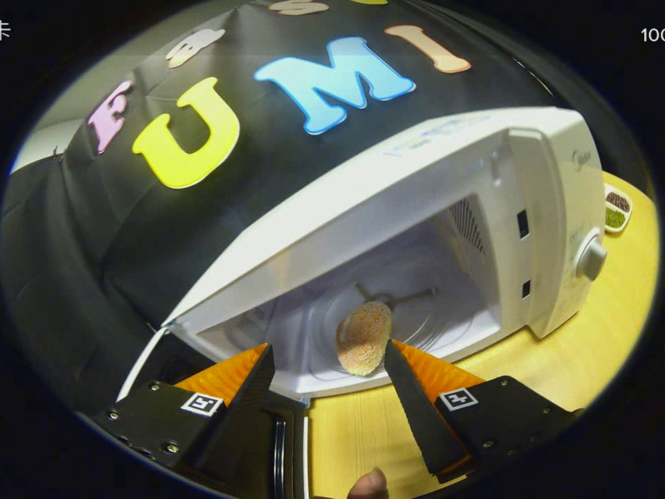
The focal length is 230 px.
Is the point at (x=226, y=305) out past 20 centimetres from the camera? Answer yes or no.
no
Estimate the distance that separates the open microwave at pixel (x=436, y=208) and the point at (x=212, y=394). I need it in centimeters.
15.6
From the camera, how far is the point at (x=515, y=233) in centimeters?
11.7
